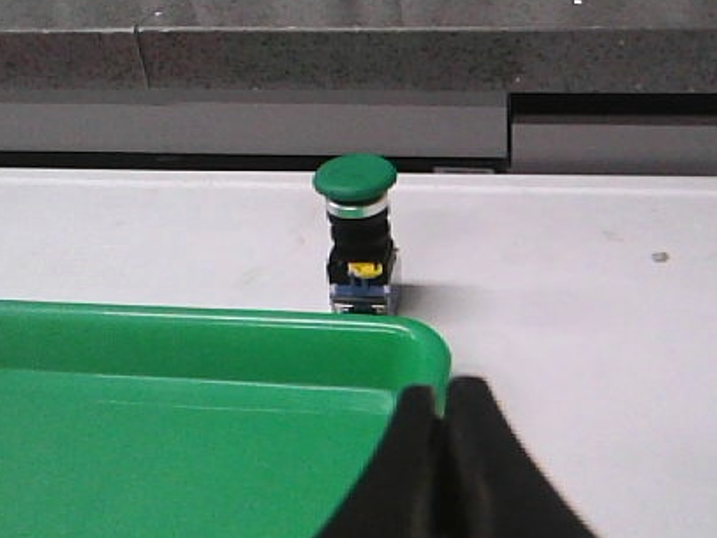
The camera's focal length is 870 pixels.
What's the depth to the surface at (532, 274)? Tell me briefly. About 450mm.
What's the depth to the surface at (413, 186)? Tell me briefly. About 544mm.
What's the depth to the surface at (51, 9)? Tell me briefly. About 578mm.
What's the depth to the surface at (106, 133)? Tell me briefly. About 590mm.
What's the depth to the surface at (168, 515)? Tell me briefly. About 339mm.
